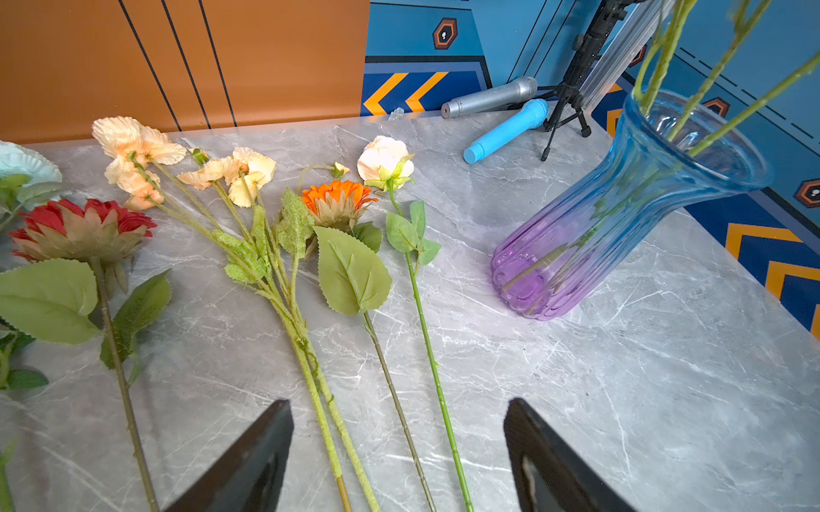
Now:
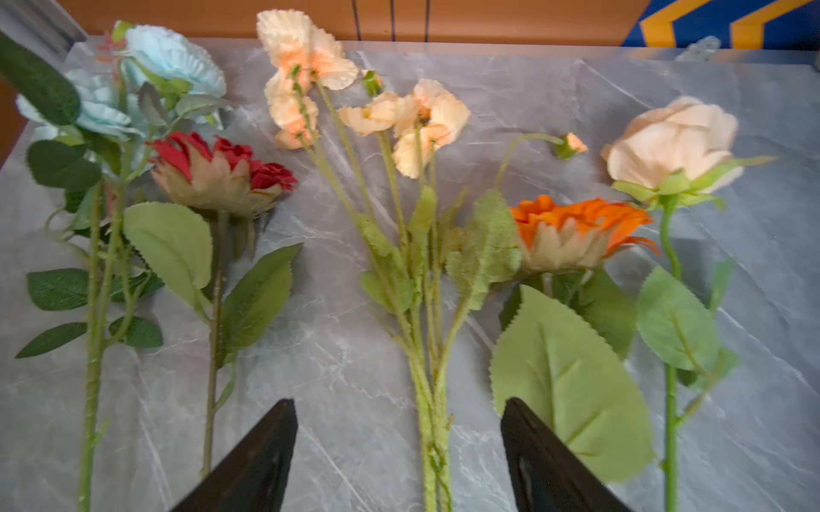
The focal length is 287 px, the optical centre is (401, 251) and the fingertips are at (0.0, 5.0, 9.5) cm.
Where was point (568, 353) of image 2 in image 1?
[346, 253]
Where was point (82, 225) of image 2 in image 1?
out of view
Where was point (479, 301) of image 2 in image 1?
[303, 252]
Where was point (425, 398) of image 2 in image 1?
[287, 317]
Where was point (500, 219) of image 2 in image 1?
[296, 203]
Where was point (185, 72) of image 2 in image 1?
[24, 169]
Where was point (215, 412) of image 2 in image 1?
[128, 389]
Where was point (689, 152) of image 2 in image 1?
[385, 159]
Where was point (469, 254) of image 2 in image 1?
[289, 229]
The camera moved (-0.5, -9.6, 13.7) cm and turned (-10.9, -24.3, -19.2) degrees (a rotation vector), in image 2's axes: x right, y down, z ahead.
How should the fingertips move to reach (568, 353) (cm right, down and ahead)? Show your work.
In image 1: (346, 253)
Lens distortion: small
With the camera's turn undone = (346, 253) rotated by (10.9, 24.3, 19.2) degrees = (480, 200)
Parallax in y = 200 - 353 = -153 px
Pixels from centre = 200 - 251 = -51 px
Depth = (focal length * move down - pixels from centre * move ahead) / parallax = (287 * (-9.6) - (-51) * 13.7) / (-153) = (-2755.2 - (-698.7)) / (-153) = -2056.5 / (-153) = 13.4 cm
Right of the camera ~ 7.8 cm
Down from the camera ~ 4.5 cm
From the fingertips = (right, down, depth) - fingertips = (7.8, 4.5, 13.4) - (0.0, 5.0, 9.5) = (7.8, -0.5, 3.9) cm
Between the fingers? no
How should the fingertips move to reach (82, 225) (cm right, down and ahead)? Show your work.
In image 1: out of view, so can't triangulate
Estimated depth ~ 19.5 cm
Right of the camera = (x - centre x) * depth / focal length = (82 - 401) * 19.5 / 287 = -21.7 cm
Down from the camera = (y - centre y) * depth / focal length = (225 - 251) * 19.5 / 287 = -1.8 cm
From the fingertips = (right, down, depth) - fingertips = (-21.7, -1.8, 19.5) - (0.0, 5.0, 9.5) = (-21.7, -6.8, 10.0) cm
Between the fingers? no
